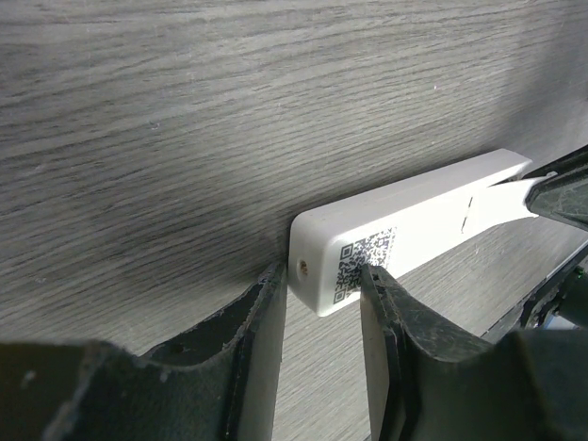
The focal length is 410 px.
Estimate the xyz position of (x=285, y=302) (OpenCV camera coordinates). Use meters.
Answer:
(-0.003, 0.027, 0.135)

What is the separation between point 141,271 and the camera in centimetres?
11.9

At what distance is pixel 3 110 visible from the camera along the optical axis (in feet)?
0.277

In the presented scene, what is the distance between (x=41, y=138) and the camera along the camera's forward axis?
0.090 meters

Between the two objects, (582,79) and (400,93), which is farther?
(582,79)

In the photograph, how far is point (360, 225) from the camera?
0.137m

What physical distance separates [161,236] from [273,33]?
0.208ft

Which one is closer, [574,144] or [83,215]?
[83,215]

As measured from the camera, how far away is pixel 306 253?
0.454ft

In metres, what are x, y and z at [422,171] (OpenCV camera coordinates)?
(0.060, -0.023, 0.183)

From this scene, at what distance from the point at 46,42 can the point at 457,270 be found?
246mm

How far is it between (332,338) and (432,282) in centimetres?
8.1

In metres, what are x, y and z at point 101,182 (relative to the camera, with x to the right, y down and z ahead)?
(-0.045, -0.009, 0.102)

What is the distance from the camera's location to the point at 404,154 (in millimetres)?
168

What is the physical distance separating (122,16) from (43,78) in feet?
0.066

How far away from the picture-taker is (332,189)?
0.496 feet

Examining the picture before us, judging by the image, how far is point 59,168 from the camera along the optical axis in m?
0.095

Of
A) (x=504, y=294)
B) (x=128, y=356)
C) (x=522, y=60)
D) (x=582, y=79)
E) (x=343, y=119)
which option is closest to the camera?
(x=128, y=356)

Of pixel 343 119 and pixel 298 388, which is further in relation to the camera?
pixel 298 388

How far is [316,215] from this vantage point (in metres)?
0.141

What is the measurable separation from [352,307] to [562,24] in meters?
0.186

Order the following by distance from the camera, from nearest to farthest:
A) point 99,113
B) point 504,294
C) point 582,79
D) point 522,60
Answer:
point 99,113
point 522,60
point 582,79
point 504,294
